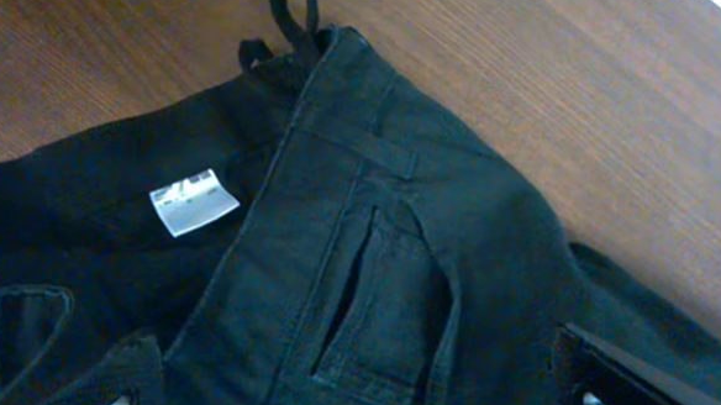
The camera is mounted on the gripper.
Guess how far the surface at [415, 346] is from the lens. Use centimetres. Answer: approx. 22.5 cm
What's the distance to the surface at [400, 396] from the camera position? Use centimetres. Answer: approx. 21.5 cm
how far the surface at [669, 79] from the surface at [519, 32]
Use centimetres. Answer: approx. 14.7 cm
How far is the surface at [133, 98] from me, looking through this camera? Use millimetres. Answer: approx. 226 mm
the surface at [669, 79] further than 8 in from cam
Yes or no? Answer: yes
